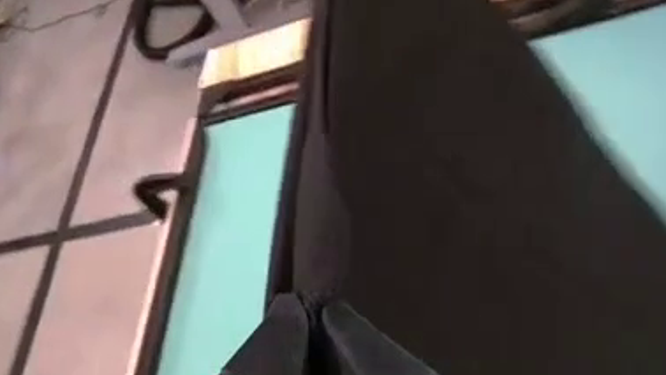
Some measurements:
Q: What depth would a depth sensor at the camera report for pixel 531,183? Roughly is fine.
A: About 19 centimetres
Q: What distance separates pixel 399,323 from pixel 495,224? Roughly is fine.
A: About 5 centimetres
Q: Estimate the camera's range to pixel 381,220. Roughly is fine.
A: About 14 centimetres
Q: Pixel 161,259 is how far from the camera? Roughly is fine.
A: About 70 centimetres
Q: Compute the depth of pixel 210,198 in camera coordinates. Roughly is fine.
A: About 76 centimetres
